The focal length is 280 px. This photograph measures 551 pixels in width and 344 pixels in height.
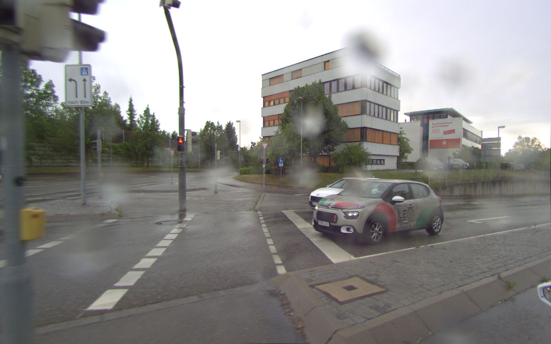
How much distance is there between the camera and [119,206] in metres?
10.8

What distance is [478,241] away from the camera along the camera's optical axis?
238 inches

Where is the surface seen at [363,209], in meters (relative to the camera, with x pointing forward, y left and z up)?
(6.35, -1.93, -0.76)

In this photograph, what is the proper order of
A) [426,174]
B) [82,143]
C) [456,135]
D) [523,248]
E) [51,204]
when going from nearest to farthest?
[523,248]
[51,204]
[426,174]
[82,143]
[456,135]

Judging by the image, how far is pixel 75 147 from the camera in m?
42.8

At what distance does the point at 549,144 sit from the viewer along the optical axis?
2360 inches

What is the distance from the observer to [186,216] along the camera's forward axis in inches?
370

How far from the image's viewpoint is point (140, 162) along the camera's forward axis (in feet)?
188

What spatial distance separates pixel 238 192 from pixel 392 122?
30121 millimetres

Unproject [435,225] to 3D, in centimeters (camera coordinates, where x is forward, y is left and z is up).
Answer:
(785, -439, -137)

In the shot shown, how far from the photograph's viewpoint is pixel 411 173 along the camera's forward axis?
27157 mm

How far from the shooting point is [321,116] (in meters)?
29.8

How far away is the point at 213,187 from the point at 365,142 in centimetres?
2223

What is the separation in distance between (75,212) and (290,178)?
20950 mm

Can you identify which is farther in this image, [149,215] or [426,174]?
[426,174]

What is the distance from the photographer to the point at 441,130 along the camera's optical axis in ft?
191

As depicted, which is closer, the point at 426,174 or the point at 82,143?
the point at 426,174

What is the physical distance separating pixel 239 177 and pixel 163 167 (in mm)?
31461

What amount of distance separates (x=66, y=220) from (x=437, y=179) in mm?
28722

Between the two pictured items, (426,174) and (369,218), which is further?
(426,174)

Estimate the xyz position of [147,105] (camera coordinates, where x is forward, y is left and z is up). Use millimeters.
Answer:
(53700, 24684, 12532)

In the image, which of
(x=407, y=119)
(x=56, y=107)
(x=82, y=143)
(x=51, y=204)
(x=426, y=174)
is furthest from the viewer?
(x=407, y=119)

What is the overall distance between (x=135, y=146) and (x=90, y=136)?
11942 mm
